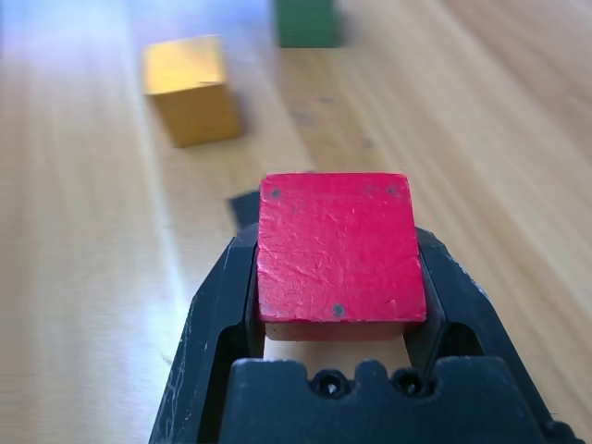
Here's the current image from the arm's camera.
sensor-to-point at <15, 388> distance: 148 mm.
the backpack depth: No backpack in view.
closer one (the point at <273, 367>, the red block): The point at <273, 367>.
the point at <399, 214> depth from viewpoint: 94 mm.
